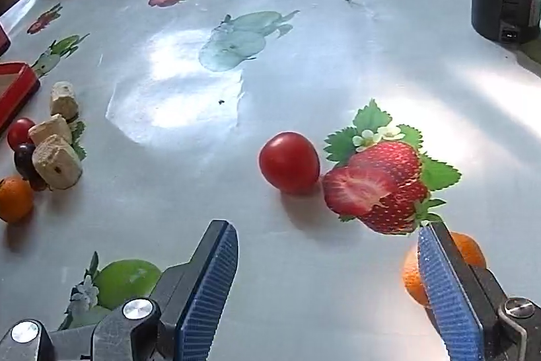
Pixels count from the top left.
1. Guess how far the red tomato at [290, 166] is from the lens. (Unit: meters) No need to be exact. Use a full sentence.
The camera sees the red tomato at [290, 166] at a depth of 0.21 meters.
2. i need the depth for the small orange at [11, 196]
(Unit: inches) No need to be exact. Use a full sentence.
From the lens, the small orange at [11, 196] is about 9 inches away.
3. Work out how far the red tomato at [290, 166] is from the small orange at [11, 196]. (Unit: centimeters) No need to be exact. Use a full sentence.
The red tomato at [290, 166] and the small orange at [11, 196] are 21 centimeters apart.
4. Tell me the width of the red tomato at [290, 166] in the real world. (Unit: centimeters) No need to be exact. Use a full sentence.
The red tomato at [290, 166] has a width of 3 centimeters.
